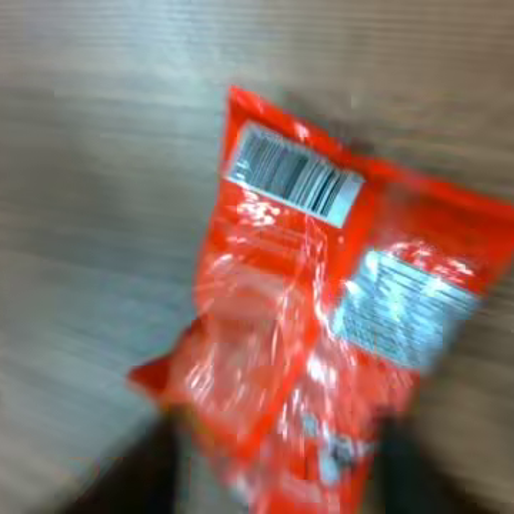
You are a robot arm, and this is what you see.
Operator: Splitting the image down the middle, would the right piece hold less or more of the packet at pixel (357, 254) than the left piece?
Robot: more
Operator: Would taping a card over the left half of the image leave the packet at pixel (357, 254) mostly uncovered?
Robot: yes
